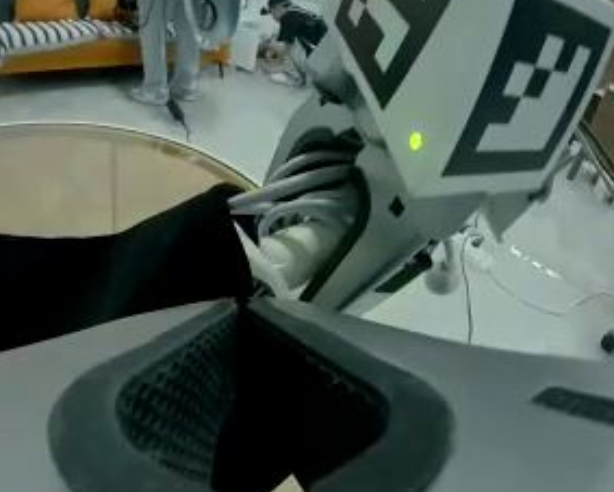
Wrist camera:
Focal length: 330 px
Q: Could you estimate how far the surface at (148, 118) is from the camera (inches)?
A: approx. 55.5 in
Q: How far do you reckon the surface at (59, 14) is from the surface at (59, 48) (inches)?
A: approx. 13.7 in
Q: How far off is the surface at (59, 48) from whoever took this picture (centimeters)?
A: approx. 118.4 cm
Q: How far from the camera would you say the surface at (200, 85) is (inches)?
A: approx. 77.5 in
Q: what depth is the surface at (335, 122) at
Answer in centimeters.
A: approx. 16.3 cm
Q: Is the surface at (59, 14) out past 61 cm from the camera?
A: yes
